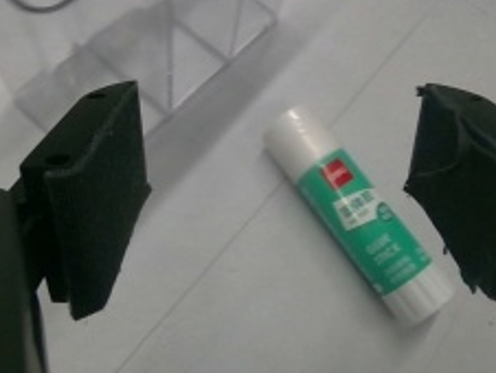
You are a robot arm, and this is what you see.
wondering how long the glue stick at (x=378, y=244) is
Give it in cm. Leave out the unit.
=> 9.6
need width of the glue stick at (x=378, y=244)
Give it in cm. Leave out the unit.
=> 2.2
